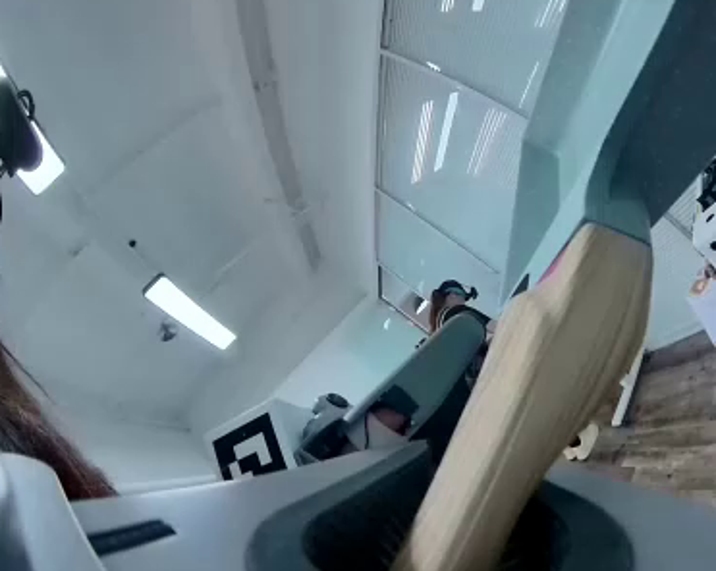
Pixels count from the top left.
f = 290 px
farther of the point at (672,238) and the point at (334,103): point at (334,103)
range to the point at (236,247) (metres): 3.2
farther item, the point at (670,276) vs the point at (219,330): point at (219,330)
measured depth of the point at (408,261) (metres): 2.8
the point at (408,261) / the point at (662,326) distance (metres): 2.2
